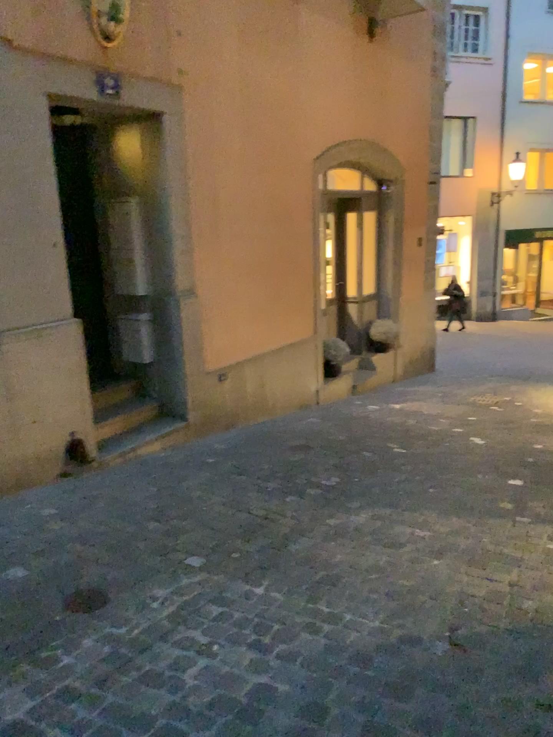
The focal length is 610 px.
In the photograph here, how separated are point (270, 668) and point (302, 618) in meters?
0.35

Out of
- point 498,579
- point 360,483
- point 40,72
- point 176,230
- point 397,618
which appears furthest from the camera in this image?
point 176,230

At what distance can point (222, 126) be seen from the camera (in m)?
4.95

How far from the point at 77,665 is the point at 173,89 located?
393cm

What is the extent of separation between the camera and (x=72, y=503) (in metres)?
3.59

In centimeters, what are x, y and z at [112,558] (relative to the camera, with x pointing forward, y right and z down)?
(296, -79, 96)

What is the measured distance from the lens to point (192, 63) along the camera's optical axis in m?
4.66

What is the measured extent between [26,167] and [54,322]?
37.5 inches

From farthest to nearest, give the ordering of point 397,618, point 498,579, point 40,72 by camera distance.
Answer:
point 40,72
point 498,579
point 397,618

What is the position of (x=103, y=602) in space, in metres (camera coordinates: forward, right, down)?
(2.58, -0.73, 1.02)

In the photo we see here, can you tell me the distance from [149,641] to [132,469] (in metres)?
2.02

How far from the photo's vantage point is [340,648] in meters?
2.28

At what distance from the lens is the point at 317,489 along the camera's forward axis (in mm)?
4059

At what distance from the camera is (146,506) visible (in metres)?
3.61

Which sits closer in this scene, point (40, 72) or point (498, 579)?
point (498, 579)

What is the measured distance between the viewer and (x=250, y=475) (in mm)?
4266

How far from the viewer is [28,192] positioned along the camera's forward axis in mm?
3648

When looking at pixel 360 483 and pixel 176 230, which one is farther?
pixel 176 230

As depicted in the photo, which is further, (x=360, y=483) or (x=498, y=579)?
(x=360, y=483)

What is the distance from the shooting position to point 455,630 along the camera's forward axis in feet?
7.86

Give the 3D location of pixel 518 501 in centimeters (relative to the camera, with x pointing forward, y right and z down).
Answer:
(388, 155, 90)

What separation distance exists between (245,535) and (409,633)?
1152 millimetres

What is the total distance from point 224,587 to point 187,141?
3465mm
